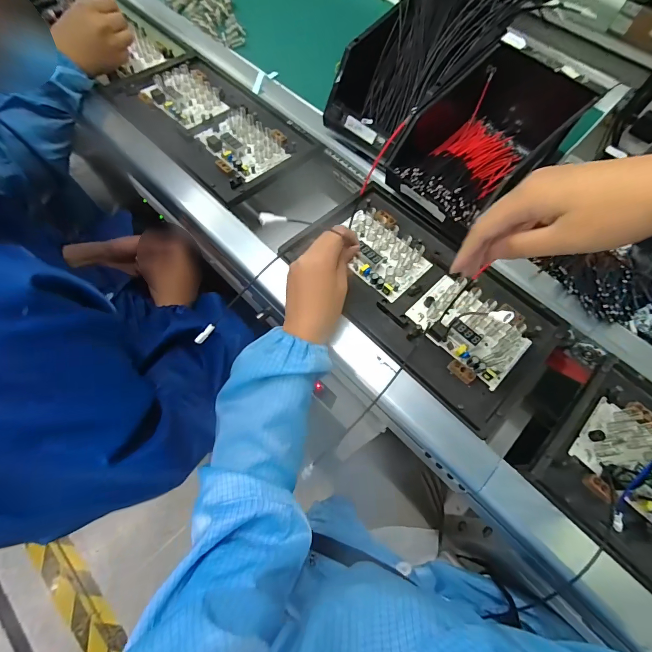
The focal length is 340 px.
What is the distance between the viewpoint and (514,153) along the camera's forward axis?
20.69 inches

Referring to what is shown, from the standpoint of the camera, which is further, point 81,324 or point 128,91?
point 128,91

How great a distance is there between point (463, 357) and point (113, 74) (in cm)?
74.9

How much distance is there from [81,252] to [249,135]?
0.356m

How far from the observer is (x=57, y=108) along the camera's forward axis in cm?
53.8

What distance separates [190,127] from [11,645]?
126.0cm

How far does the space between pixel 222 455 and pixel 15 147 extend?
1.969 feet

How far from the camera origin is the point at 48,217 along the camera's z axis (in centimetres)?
60.6

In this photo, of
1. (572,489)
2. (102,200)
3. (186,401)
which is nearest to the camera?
(572,489)

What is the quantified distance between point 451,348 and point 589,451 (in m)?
0.182

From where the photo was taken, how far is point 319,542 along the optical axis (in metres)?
0.509

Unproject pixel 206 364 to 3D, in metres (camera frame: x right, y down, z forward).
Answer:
(-0.181, 0.059, 0.520)

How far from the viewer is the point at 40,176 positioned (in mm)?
579

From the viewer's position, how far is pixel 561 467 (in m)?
0.359

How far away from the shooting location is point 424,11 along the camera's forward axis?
498 millimetres

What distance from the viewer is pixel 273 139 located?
0.550 meters

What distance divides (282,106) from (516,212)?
526 millimetres

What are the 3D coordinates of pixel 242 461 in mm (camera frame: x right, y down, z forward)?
(-81, 131, 331)

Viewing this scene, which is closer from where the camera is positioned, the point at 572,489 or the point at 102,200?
the point at 572,489

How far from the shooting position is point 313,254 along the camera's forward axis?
1.140 feet

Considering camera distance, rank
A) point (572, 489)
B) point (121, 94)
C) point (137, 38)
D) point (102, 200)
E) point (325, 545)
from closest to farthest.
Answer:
1. point (572, 489)
2. point (325, 545)
3. point (121, 94)
4. point (137, 38)
5. point (102, 200)

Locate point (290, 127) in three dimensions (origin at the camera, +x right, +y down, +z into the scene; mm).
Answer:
(-60, -332, 572)
